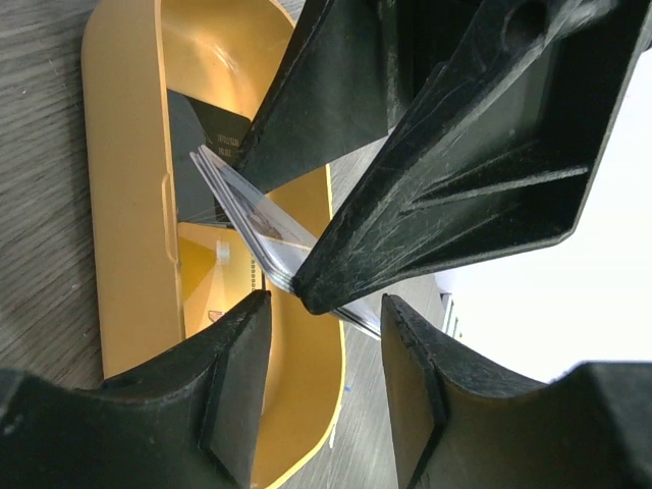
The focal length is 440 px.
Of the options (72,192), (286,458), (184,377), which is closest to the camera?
(184,377)

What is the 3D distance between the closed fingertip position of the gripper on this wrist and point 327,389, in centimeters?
7.3

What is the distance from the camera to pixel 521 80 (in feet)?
0.33

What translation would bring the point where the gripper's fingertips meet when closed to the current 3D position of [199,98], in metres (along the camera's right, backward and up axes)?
(-0.055, -0.044, 0.083)

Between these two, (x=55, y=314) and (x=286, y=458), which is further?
(x=286, y=458)

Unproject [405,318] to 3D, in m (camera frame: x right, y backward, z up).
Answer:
(0.020, -0.111, -0.019)

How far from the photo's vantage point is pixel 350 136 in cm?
16.4

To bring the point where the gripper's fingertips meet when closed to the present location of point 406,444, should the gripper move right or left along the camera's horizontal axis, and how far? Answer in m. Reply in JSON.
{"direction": "right", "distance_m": 0.018}

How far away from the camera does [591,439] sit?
3.5 centimetres

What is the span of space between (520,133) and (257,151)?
82mm

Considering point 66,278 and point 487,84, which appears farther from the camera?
point 66,278

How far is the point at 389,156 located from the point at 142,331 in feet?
0.29

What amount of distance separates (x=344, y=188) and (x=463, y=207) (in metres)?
0.21

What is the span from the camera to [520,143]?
0.11m

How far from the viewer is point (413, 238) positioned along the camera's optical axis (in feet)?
0.38

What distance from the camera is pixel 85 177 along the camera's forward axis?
0.489 ft

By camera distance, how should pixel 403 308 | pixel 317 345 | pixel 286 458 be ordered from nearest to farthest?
pixel 403 308 < pixel 286 458 < pixel 317 345

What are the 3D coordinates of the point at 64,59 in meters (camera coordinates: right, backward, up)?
(-0.087, -0.146, 0.061)

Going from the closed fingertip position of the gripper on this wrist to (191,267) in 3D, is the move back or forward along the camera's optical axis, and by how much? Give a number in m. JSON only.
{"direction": "forward", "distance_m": 0.026}

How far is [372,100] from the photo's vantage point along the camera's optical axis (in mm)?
159

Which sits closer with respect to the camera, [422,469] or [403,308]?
[422,469]

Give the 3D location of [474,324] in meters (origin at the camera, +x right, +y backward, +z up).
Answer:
(0.208, -0.613, -0.112)

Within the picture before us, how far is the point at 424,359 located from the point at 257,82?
0.18m

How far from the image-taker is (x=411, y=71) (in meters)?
0.16

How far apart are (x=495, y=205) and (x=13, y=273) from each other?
139mm

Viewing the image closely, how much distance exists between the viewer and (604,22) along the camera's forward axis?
0.297 feet

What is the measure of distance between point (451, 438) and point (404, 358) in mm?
36
